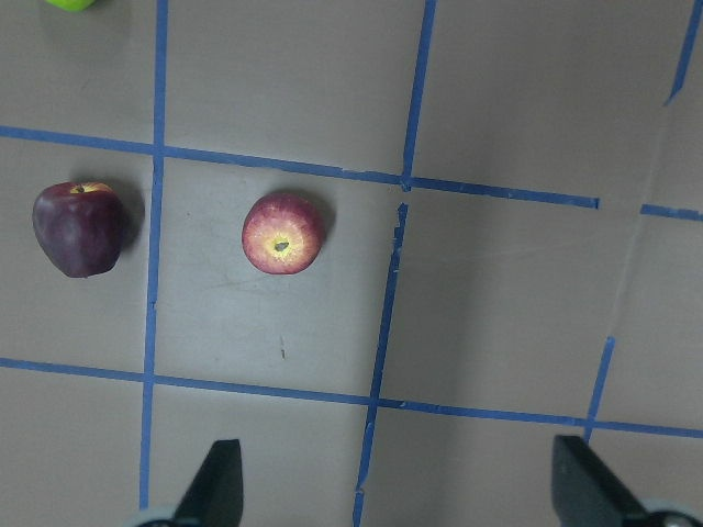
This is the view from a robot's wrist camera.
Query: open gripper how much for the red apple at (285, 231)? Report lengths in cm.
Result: Roughly 7.0 cm.
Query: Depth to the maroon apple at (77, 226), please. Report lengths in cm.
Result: Roughly 43.8 cm.
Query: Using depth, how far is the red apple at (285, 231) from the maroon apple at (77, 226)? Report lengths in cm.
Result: Roughly 17.8 cm.
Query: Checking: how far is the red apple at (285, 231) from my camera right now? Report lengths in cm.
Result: Roughly 44.2 cm.
